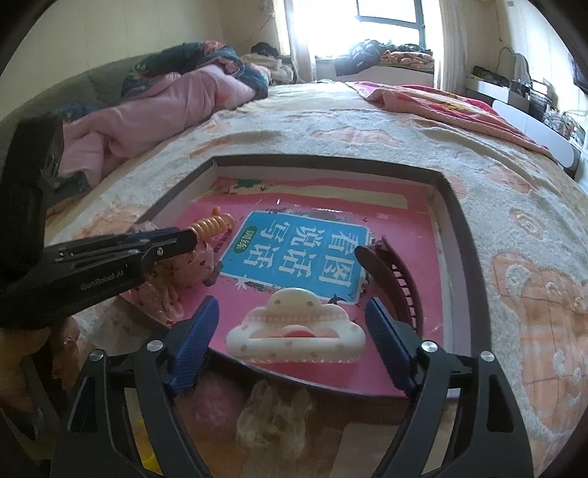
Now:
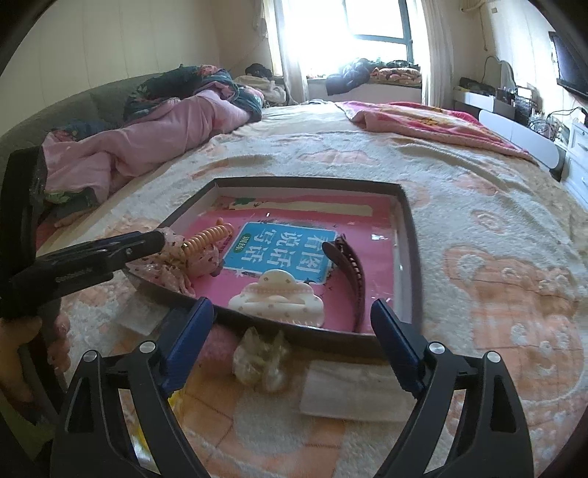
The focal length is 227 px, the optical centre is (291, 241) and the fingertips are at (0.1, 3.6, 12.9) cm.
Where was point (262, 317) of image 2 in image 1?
[276, 365]
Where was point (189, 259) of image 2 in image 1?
[174, 263]
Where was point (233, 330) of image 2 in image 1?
[235, 381]
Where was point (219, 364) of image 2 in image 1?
[217, 431]
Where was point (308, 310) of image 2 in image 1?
[345, 347]
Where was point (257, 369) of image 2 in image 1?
[270, 440]
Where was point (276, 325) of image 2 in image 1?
[296, 384]
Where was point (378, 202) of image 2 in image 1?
[414, 192]
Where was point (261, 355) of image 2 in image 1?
[276, 421]
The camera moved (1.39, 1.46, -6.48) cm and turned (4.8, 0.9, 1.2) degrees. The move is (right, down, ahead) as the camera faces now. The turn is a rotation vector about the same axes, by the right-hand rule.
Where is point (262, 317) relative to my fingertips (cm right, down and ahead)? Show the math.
Same point in image 1: (276, 365)
Lens distortion: too large to triangulate
Depth by eye ~ 14.8 cm
Right of the camera ~ -2.0 cm
Down from the camera ~ 5.2 cm
Offset = (right, down, depth) - fingertips = (-2.0, 5.2, 14.8) - (0.1, 3.6, 12.9) = (-2.1, 1.6, 1.9) cm
Would closing now pinch that exact spot? no
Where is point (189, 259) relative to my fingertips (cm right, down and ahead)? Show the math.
Same point in image 1: (174, 263)
Lens distortion: large, but it mostly cancels out here
Corrected for the turn = (174, 263) rotated by (-4.8, -0.9, -1.2) degrees = (169, 285)
Parallax in y = 285 - 259 = 26 px
Pixels from centre = 285 - 241 = 44 px
Depth = (focal length * move down - pixels from centre * move ahead) / parallax = (227 * 1.46 - 44 * (-6.48)) / 26 = (331.42 - (-285.12)) / 26 = 616.54 / 26 = 23.7 cm
Right of the camera ~ -11.6 cm
Down from the camera ~ 2.0 cm
Offset = (right, down, depth) - fingertips = (-11.6, 2.0, 23.7) - (0.1, 3.6, 12.9) = (-11.7, -1.6, 10.8) cm
Would closing now pinch that exact spot? no
